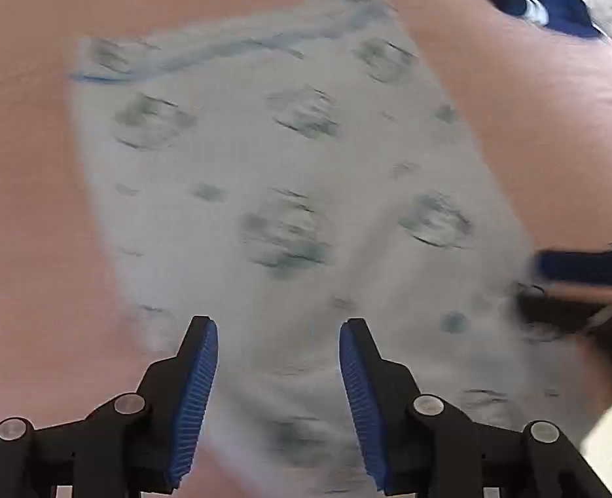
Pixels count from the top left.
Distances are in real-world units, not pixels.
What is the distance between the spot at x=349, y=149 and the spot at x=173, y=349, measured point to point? Looks like 15.4 centimeters.
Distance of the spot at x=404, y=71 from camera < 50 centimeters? yes
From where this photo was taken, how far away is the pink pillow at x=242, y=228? I can't see the pink pillow here.
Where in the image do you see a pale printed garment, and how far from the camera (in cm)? x=283, y=194, 21.7 centimeters
